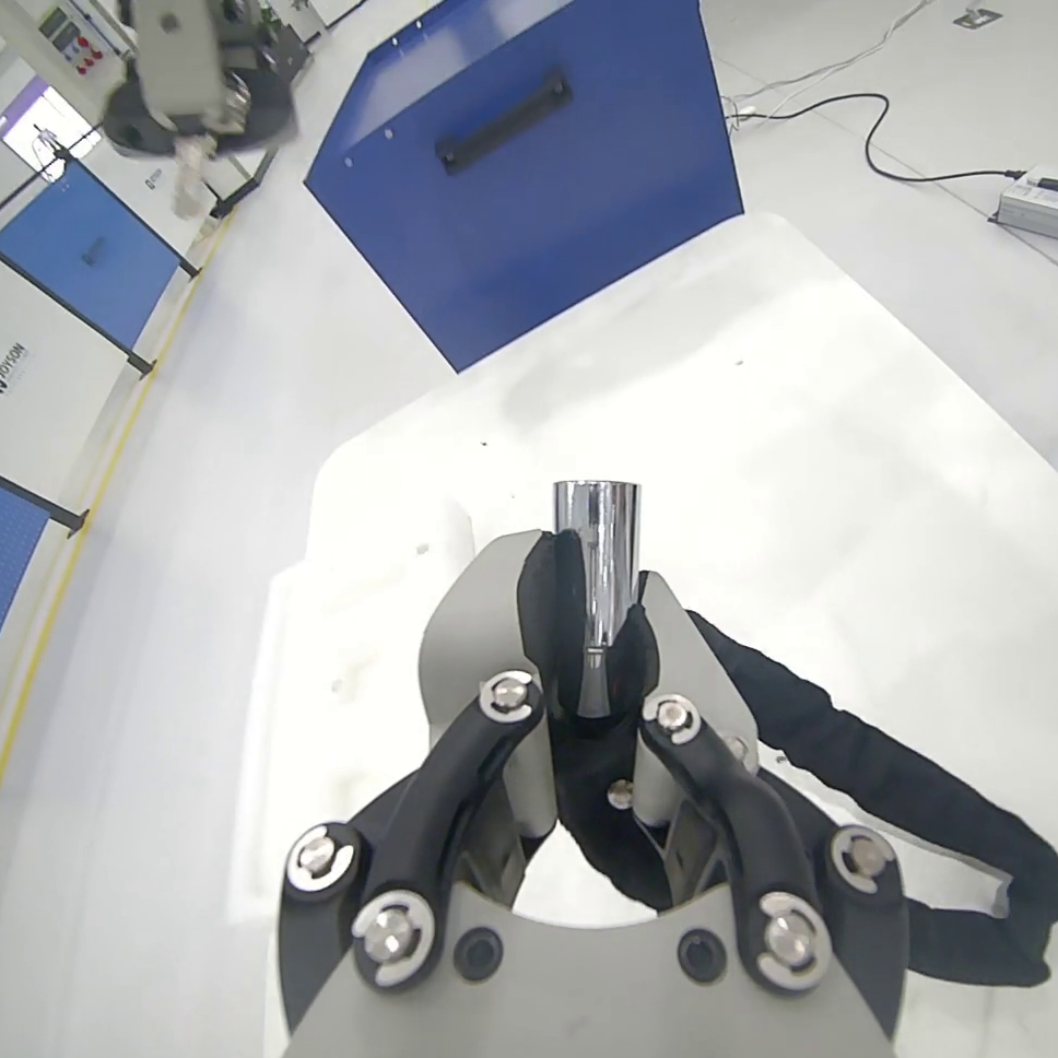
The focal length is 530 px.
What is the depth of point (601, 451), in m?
0.456
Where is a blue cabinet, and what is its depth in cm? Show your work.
Location: (539, 164)
Opposite edges: (352, 242), (706, 42)
Span in pixels = sqrt((706 - 352)**2 + (242 - 42)**2) = 407 px
Real span ~ 40.4 cm
Distance = focal length * real span / span in pixels = 530 * 40.4 / 407 = 52.6 cm
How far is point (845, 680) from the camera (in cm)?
28.9
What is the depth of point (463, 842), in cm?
6.8
